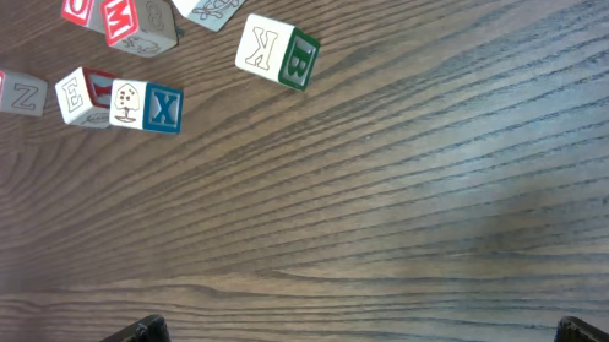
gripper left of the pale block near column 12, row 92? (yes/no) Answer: no
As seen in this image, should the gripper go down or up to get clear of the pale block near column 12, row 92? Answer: down
